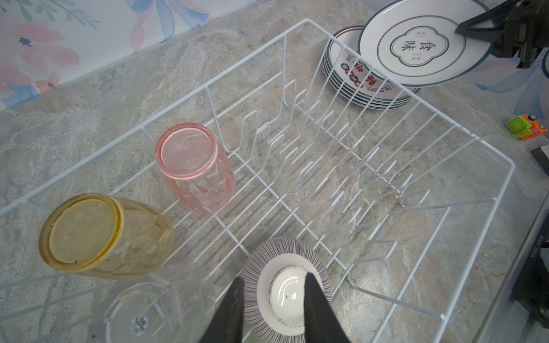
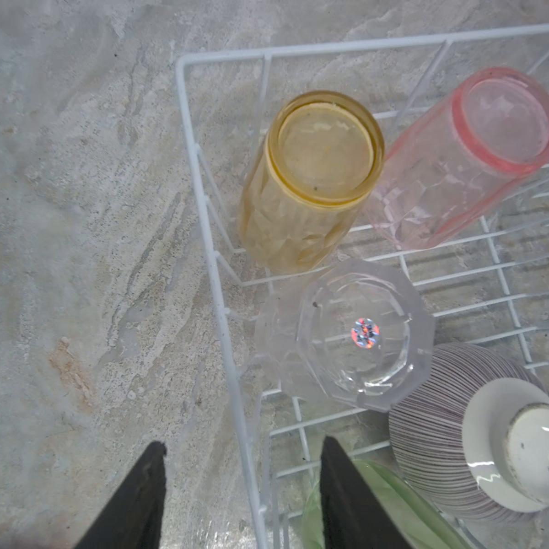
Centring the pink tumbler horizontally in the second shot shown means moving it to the left.
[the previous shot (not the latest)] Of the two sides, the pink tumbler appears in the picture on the left.
